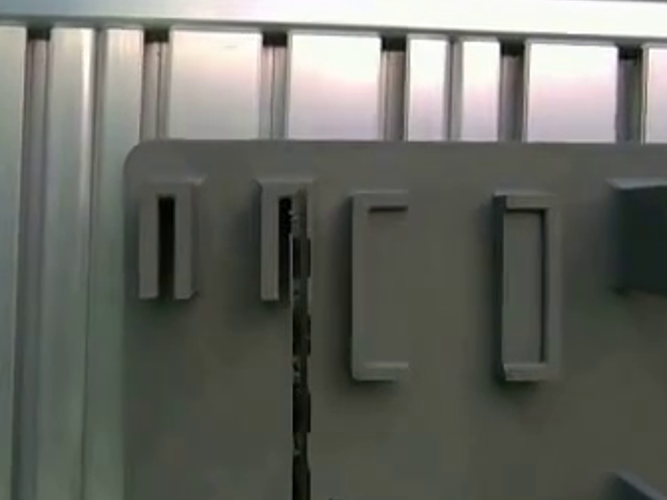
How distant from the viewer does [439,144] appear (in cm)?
25.9

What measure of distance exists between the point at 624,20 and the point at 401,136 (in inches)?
3.28

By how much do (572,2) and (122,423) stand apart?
0.203 metres

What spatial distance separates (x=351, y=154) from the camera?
0.841ft

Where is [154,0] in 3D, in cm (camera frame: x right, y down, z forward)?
(-5.9, -8.2, 25.3)

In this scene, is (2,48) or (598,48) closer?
(2,48)

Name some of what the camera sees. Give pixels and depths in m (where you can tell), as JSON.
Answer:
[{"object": "tray", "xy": [448, 469], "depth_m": 0.264}, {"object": "memory stick", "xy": [297, 331]}]

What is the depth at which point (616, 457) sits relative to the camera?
0.269 m

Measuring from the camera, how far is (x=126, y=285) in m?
0.252

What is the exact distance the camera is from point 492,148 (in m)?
0.261

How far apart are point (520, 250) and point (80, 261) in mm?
141

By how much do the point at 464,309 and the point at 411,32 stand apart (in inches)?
3.65

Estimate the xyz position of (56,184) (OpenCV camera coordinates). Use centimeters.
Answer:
(-9.1, -2.2, 25.2)

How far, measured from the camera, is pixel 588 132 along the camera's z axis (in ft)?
0.887

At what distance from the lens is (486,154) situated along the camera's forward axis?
0.857ft

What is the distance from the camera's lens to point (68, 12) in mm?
250
